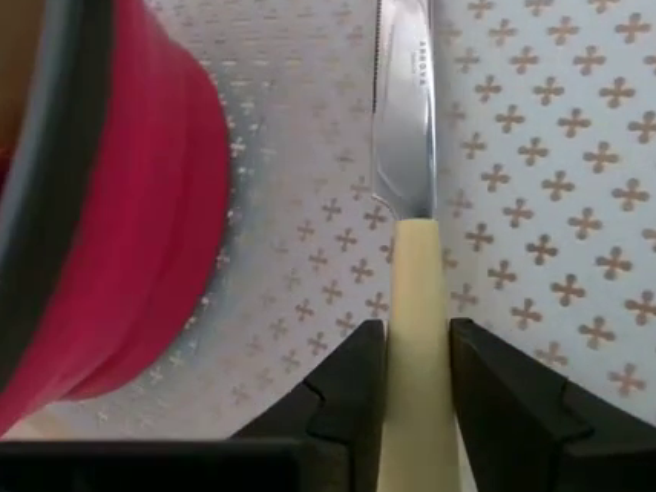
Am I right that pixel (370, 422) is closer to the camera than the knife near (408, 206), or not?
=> yes
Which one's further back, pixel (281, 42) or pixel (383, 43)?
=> pixel (281, 42)
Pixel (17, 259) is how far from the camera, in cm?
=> 9.1 cm
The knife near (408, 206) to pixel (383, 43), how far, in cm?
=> 4.6 cm
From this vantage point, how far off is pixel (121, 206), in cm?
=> 11.5 cm
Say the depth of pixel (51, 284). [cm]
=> 10.0 cm
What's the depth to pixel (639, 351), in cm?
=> 9.7 cm
